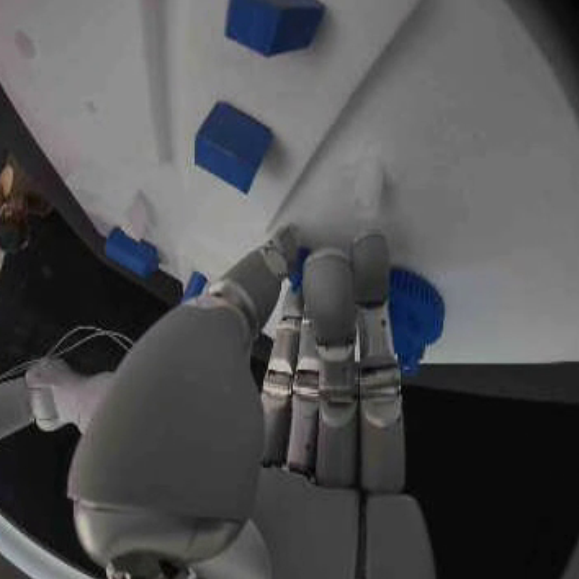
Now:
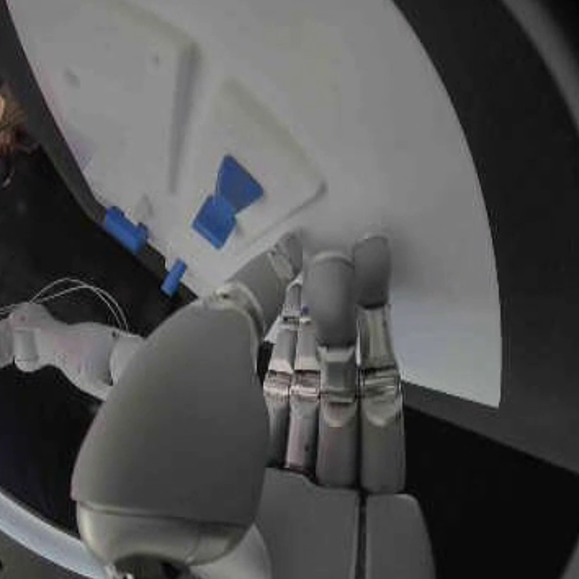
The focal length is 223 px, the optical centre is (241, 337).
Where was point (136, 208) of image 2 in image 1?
[134, 215]
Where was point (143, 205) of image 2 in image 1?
[140, 208]
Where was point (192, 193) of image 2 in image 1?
[196, 143]
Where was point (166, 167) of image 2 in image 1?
[152, 111]
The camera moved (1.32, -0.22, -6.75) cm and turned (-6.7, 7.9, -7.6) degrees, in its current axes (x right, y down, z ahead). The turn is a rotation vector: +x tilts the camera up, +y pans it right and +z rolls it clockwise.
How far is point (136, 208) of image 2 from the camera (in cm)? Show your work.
Same point in image 1: (134, 215)
Lens distortion: too large to triangulate
Estimated depth ≈ 19.7 cm
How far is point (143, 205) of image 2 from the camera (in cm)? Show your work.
Same point in image 1: (140, 208)
Lens distortion: too large to triangulate
Estimated depth ≈ 20.0 cm
